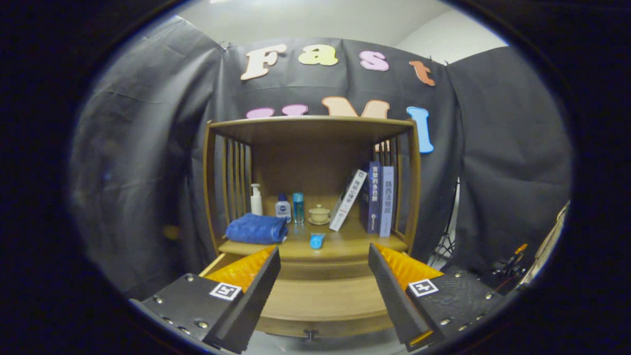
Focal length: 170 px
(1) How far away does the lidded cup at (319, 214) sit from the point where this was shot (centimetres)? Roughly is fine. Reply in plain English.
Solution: Roughly 62 cm.
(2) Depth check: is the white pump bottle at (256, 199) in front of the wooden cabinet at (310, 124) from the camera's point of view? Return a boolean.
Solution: False
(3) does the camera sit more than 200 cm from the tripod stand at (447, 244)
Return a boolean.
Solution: False
